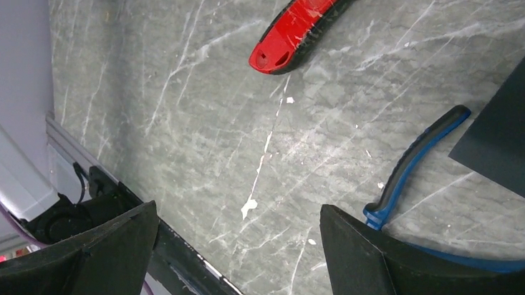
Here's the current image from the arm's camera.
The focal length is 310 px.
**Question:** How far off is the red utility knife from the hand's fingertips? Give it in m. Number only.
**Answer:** 0.172

